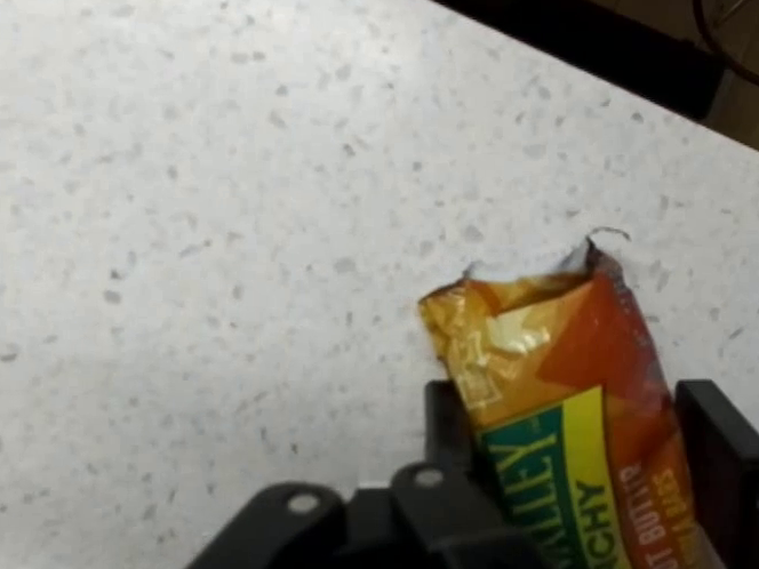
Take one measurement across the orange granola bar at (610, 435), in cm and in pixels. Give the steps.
True size ≈ 3.6 cm
Endpoints: (496, 479), (674, 411)
Apparent size = √((674 − 496)² + (479 − 411)²) = 191 px
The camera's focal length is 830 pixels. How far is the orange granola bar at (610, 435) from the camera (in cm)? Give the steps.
Distance = focal length × true size / apparent size = 830 × 3.6 / 191 = 15.6 cm
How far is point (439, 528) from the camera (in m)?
0.11
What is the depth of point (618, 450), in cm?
15.3
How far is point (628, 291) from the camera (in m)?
0.16
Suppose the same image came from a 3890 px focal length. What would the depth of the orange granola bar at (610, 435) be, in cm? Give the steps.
Distance = focal length × true size / apparent size = 3890 × 3.6 / 191 = 73.3 cm
